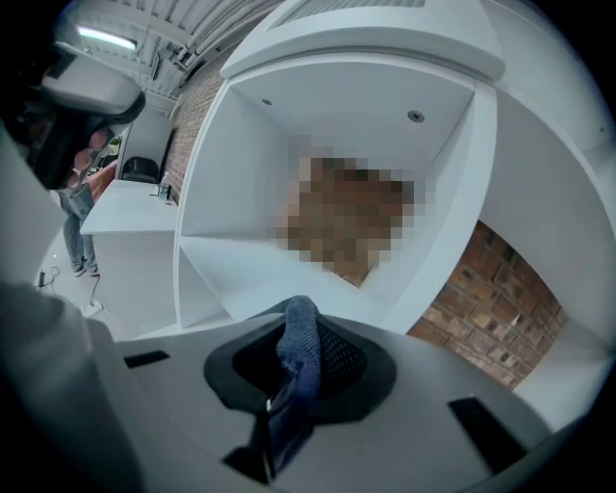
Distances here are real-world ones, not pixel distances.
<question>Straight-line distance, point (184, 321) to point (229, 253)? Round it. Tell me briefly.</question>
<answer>approx 9 inches</answer>
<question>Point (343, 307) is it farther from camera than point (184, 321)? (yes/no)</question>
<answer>no</answer>
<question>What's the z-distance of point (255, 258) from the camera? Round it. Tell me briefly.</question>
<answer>That's 10 inches.</answer>
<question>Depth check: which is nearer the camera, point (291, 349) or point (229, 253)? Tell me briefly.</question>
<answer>Point (291, 349).</answer>
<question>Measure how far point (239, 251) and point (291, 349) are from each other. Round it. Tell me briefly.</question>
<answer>Looks like 8 inches.</answer>
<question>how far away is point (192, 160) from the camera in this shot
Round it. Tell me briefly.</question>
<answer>Estimated at 6 inches.</answer>
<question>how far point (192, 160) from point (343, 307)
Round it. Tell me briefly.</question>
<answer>12 inches or so.</answer>
